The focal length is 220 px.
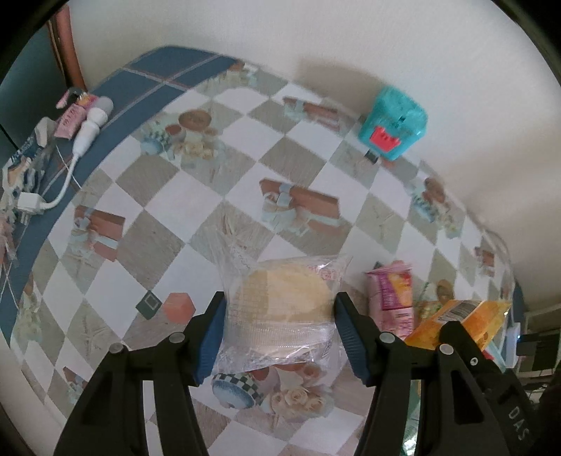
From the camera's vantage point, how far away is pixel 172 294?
17.4 centimetres

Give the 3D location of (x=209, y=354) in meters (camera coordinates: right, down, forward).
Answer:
(-0.028, 0.046, 0.076)

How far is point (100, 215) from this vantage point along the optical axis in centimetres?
17.8

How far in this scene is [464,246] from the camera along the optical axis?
0.266 meters

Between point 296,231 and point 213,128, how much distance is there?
16.8 centimetres

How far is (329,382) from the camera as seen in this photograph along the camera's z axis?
17.4 cm

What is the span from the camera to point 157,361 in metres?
0.057

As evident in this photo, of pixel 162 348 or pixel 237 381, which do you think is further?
pixel 237 381

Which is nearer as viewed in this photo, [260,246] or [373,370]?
[373,370]

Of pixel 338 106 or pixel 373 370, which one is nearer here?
pixel 373 370

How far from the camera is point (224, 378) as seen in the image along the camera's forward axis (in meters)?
0.160

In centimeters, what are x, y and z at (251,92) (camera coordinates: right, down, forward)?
(-4.4, -22.8, 27.3)

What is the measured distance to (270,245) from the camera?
0.206 metres

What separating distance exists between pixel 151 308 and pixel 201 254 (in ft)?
0.234

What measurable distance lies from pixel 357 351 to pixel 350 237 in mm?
166

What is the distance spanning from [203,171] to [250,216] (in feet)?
0.249

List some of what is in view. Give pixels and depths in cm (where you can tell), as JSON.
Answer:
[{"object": "pink packet", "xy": [391, 298], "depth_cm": 17.7}, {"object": "clear bag", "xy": [288, 291]}, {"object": "teal toy box", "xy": [393, 130], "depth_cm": 22.6}, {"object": "cable", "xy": [91, 126]}]

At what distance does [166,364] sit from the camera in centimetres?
5.7
